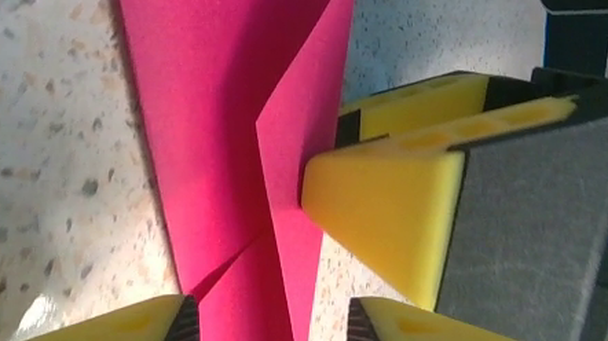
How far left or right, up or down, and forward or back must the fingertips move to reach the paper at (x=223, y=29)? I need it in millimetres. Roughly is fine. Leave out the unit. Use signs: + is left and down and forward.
[+12, -36, +54]
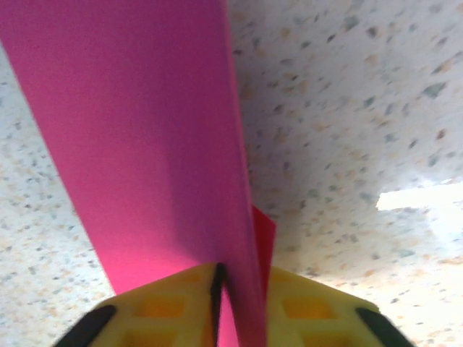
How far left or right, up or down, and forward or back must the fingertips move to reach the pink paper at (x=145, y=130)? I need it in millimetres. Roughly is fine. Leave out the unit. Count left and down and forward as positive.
[+29, -44, +19]
